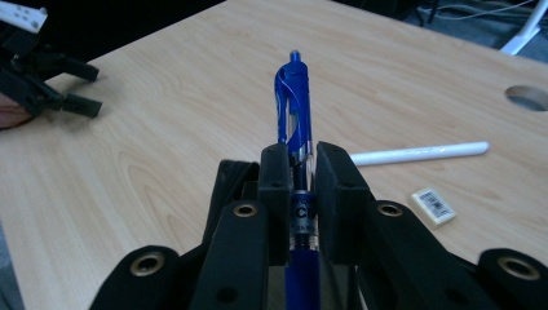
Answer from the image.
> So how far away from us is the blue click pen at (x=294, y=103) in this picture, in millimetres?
114 mm.
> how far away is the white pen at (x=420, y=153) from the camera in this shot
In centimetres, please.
27.9 cm.
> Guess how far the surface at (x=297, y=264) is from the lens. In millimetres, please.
89 mm.
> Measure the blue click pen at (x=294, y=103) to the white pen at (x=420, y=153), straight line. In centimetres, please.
21.5 cm.
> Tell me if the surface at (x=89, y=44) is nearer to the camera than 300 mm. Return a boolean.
False
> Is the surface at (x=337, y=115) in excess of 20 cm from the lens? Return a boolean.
True
